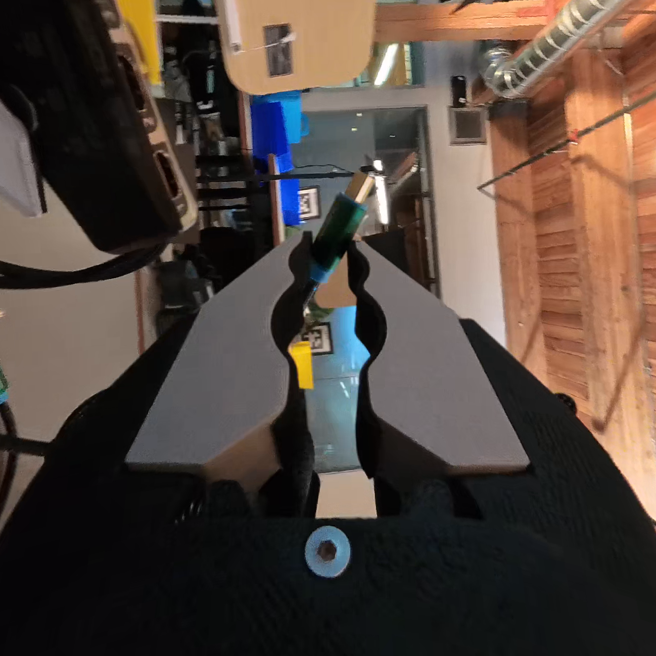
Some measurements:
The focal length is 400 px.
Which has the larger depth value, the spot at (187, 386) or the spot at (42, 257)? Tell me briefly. The spot at (42, 257), it's more distant.
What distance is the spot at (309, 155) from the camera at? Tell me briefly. Looks like 400.3 cm.
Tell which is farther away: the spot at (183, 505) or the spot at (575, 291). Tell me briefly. the spot at (575, 291)
